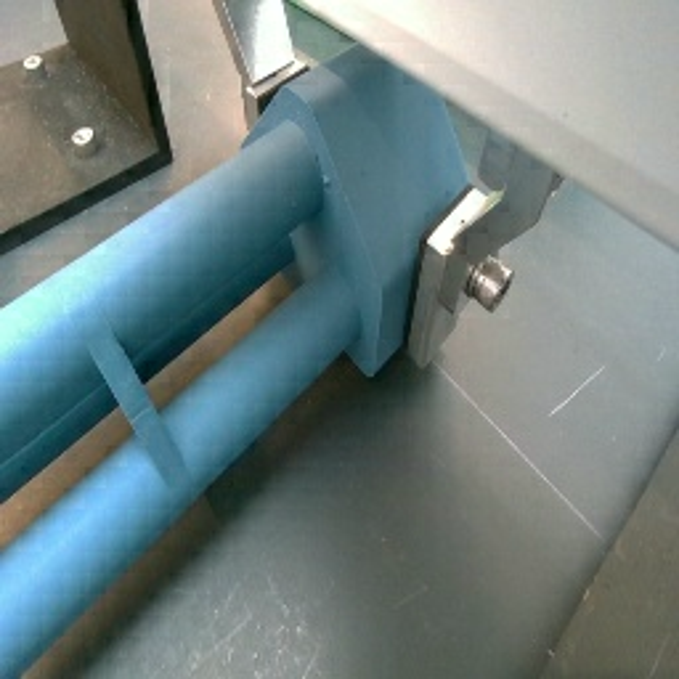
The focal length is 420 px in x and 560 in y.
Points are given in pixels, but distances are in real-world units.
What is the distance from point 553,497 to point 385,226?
0.256 ft

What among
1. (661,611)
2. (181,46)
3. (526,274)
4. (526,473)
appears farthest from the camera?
(181,46)

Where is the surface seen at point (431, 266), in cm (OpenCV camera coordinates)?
(2.8, -1.5, 11.6)

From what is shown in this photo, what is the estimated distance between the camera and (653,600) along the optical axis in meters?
0.09

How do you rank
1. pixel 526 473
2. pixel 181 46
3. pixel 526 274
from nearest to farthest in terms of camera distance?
pixel 526 473
pixel 526 274
pixel 181 46

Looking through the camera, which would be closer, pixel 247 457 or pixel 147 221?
pixel 147 221

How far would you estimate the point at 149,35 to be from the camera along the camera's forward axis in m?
0.27

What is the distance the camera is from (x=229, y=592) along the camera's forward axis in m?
0.11

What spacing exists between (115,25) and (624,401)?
0.737ft

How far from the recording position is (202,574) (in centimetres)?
11.0

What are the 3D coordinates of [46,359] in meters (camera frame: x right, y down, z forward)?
(-0.061, 0.003, 0.087)

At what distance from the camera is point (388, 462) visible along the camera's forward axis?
12.7cm

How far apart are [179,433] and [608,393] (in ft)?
0.45

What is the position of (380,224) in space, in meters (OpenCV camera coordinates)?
(0.014, -0.025, 0.118)

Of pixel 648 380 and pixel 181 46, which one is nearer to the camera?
pixel 648 380

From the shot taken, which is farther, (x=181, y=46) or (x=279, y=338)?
(x=181, y=46)

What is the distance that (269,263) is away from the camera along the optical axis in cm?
14.0

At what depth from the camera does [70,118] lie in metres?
0.21

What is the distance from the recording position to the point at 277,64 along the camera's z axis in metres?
0.15

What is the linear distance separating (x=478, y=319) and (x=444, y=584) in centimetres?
7.6

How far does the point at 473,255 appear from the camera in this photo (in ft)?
0.37

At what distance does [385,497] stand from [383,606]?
2.3 centimetres

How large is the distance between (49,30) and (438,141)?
0.28 meters
